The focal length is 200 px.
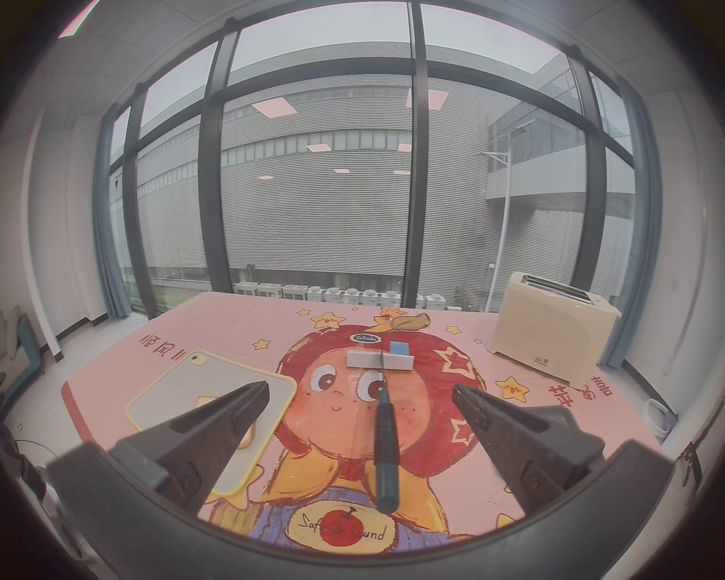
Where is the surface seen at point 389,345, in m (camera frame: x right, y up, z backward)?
(0.060, -0.116, -0.399)

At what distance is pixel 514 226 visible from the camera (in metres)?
1.067

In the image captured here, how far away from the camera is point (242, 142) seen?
1089 mm

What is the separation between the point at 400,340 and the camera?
16.36 inches

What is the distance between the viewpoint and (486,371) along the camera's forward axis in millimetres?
312

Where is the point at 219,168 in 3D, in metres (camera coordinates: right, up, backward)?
(-1.092, 0.943, -1.168)

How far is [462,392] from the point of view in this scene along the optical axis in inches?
3.43

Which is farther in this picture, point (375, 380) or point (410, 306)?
point (410, 306)

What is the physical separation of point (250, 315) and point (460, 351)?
0.527 m

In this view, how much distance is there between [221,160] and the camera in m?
1.146

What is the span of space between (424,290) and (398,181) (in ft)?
2.347

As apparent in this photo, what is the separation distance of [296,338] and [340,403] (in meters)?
0.197

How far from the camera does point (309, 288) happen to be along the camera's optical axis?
4.683 ft

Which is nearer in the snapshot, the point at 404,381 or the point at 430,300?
the point at 404,381

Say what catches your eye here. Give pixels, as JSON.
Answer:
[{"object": "toaster", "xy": [554, 324]}]

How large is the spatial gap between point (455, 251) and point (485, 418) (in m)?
1.269

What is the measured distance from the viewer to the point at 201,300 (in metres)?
0.560

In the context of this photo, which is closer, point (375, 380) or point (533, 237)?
point (375, 380)
